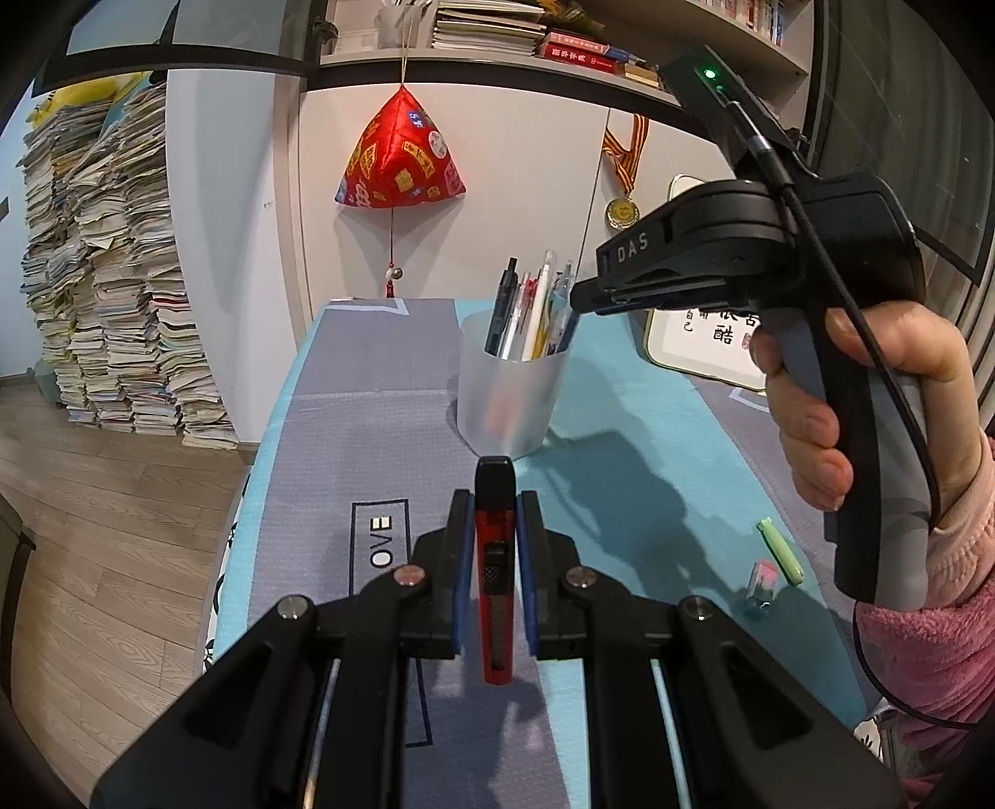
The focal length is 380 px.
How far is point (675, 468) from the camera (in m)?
0.30
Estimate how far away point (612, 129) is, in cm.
51.3
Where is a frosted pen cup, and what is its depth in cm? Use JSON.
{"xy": [505, 400], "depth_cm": 25.0}
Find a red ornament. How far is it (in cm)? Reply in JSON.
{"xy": [402, 161], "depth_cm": 40.2}
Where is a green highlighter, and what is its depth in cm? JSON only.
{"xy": [778, 546], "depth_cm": 23.6}
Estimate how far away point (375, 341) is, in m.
0.39
